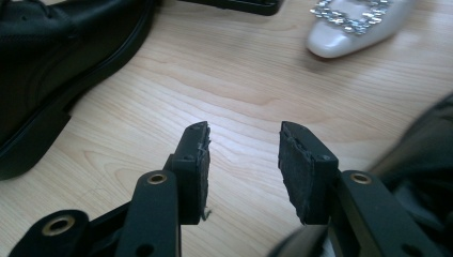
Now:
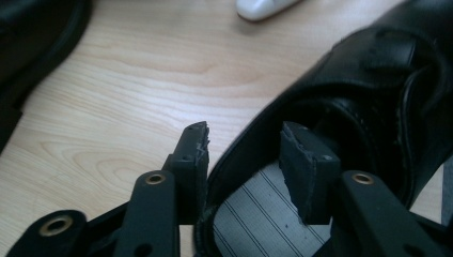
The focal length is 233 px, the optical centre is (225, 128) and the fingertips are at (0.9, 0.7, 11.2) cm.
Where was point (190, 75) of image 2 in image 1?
[249, 105]
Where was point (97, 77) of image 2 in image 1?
[150, 92]
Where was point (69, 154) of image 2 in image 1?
[112, 169]
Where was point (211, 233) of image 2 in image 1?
out of view
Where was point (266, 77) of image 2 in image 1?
[333, 120]
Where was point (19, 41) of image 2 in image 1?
[84, 47]
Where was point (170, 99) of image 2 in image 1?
[225, 127]
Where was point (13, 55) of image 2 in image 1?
[75, 60]
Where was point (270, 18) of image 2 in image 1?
[341, 58]
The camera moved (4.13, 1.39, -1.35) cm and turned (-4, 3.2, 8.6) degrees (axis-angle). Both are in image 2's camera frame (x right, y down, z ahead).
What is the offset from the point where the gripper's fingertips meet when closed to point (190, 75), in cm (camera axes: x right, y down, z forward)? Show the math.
Same point in image 1: (249, 105)
Lens distortion: small
Corrected for the turn = (249, 105) rotated by (4, -3.2, -8.6) degrees = (231, 86)
Parallax in x = 231 - 190 = 41 px
Pixels from centre = 231 - 225 = 6 px
Depth = (focal length * move right - pixels from centre * move ahead) / parallax = (233 * 4.13 - 6 * (-1.35)) / 41 = (962.29 - (-8.1)) / 41 = 970.39 / 41 = 23.7 cm
Right of the camera = (x - centre x) * depth / focal length = (190 - 225) * 23.7 / 233 = -3.6 cm
Down from the camera = (y - centre y) * depth / focal length = (75 - 128) * 23.7 / 233 = -5.4 cm
From the fingertips = (right, down, depth) - fingertips = (-3.6, -5.4, 23.7) - (0.9, 0.7, 11.2) = (-4.5, -6.1, 12.5) cm
Would the fingertips close on that exact spot? no
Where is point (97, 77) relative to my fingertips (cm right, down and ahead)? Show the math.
Same point in image 1: (150, 92)
Lens distortion: small
Corrected for the turn = (150, 92) rotated by (4, -3.2, -8.6) degrees = (128, 87)
Parallax in x = 128 - 97 = 31 px
Pixels from centre = 128 - 225 = -97 px
Depth = (focal length * move right - pixels from centre * move ahead) / parallax = (233 * 4.13 - (-97) * (-1.35)) / 31 = (962.29 - 130.95) / 31 = 831.34 / 31 = 26.8 cm
Right of the camera: about -14.9 cm
Down from the camera: about -5.9 cm
From the fingertips = (right, down, depth) - fingertips = (-14.9, -5.9, 26.8) - (0.9, 0.7, 11.2) = (-15.8, -6.6, 15.6) cm
Would the fingertips close on that exact spot? no
